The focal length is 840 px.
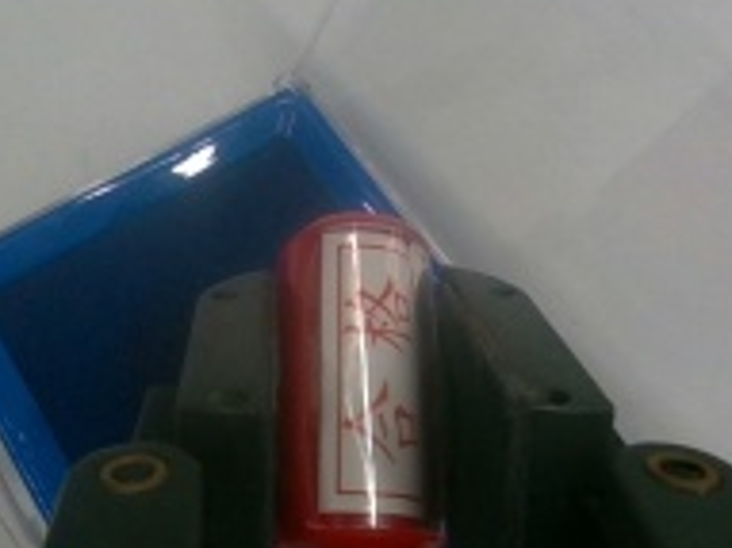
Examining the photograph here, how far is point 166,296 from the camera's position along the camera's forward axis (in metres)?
0.147

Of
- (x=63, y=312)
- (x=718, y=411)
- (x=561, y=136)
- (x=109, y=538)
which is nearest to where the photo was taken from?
(x=109, y=538)

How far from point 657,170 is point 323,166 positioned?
79 millimetres

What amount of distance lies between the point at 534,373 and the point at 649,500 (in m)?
0.016

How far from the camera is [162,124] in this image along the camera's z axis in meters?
0.181

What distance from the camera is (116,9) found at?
0.631 feet

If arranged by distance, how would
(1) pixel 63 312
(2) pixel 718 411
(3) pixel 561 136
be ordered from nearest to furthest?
(1) pixel 63 312, (2) pixel 718 411, (3) pixel 561 136

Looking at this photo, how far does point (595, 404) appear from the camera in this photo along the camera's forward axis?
2.96 inches

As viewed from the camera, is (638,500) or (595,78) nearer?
(638,500)

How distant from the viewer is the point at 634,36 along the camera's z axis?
20.9 centimetres

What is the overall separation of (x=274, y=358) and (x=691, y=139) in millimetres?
145

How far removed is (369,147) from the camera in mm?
186

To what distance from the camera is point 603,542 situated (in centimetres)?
7.2

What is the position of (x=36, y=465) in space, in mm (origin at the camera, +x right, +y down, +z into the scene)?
(-54, 31, 131)

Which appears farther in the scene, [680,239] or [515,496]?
[680,239]

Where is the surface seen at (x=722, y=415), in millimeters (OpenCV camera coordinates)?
(70, 28, 171)

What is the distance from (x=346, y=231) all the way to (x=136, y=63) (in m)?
0.111

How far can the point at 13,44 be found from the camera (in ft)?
0.605

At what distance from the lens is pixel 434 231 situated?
0.588 ft

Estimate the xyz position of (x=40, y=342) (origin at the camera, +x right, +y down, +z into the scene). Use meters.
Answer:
(-0.057, 0.012, 0.141)

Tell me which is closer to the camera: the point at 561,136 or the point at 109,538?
the point at 109,538

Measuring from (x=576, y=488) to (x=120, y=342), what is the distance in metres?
0.092
